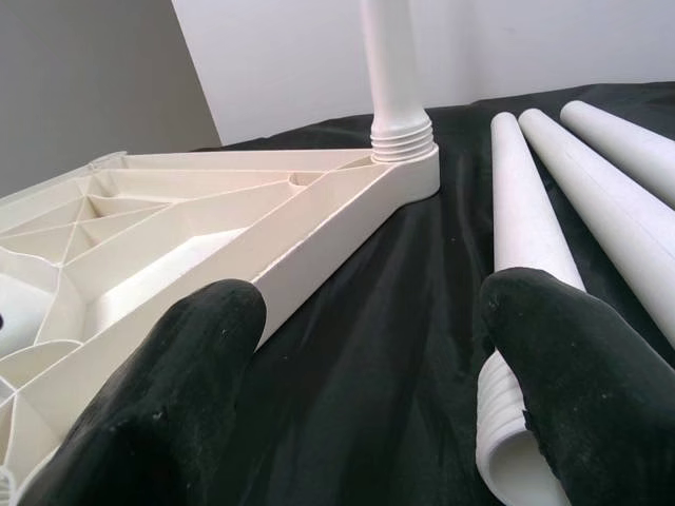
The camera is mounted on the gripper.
Checking pixel [180, 305] against pixel [379, 57], the farther from the camera turns out to be pixel [379, 57].
Between pixel [243, 178] and pixel [567, 475], the greater distance from the camera belongs to pixel [243, 178].
For pixel [523, 42] versus pixel [309, 473], closer to the camera is pixel [309, 473].
In camera coordinates, pixel [508, 352] has a depth of 8.6 centimeters.
